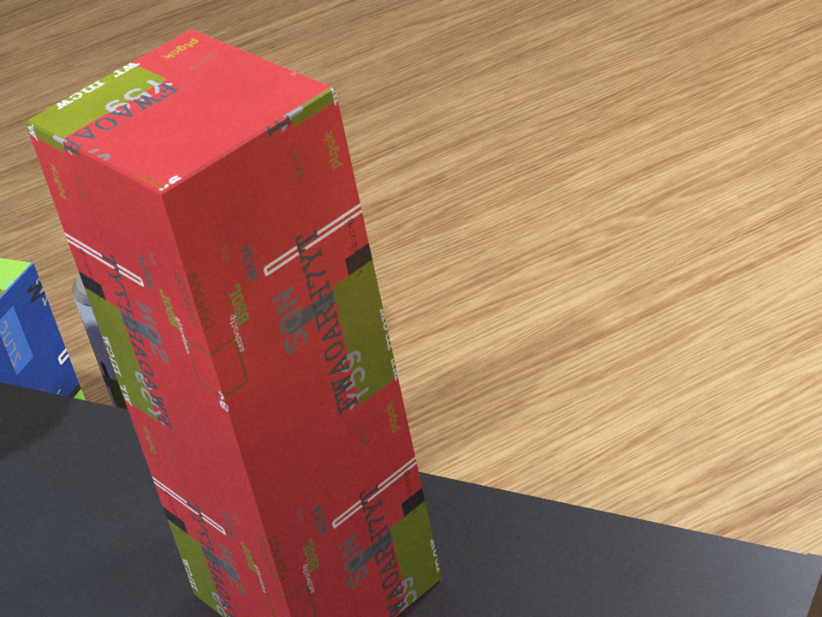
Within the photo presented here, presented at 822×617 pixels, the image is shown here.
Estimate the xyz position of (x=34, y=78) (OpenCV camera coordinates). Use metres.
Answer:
(-0.358, -0.219, 1.525)

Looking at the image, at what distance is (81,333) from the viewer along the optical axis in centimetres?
119.0

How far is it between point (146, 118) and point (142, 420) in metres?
0.128

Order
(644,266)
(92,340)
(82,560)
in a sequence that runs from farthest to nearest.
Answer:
(644,266), (92,340), (82,560)

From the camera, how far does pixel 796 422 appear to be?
0.996m

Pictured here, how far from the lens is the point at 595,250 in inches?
46.01

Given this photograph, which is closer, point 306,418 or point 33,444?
point 306,418

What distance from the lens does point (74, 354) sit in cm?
117.1

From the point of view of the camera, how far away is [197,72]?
512mm

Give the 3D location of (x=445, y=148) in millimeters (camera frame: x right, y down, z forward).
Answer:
(28, -131, 1310)

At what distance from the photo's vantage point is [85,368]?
1156mm

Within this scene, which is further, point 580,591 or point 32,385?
point 32,385

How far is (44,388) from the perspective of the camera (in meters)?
0.921

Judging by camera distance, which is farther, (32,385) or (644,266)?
(644,266)

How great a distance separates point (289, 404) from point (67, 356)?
44.0cm

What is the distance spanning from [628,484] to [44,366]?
35.5 cm

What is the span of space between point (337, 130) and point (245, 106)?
0.030m

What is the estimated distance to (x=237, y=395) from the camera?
1.672 feet

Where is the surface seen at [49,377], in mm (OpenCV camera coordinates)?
(-209, 40, 924)

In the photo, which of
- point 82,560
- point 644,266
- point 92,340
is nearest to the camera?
point 82,560

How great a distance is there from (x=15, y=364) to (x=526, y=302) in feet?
1.268

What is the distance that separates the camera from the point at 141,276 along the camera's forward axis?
502 millimetres

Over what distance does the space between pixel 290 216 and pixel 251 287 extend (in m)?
0.025
